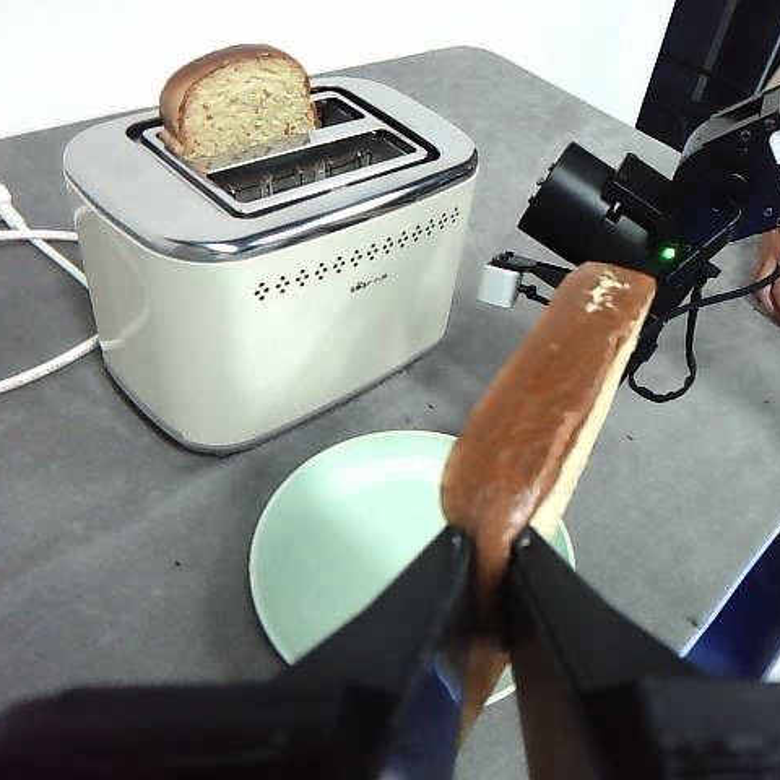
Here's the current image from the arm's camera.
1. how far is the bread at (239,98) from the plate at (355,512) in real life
approx 272 mm
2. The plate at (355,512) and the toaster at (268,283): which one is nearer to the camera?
Pretty sure it's the toaster.
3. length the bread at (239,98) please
I make the bread at (239,98) about 98 mm.
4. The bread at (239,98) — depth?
Roughly 456 mm from the viewpoint.
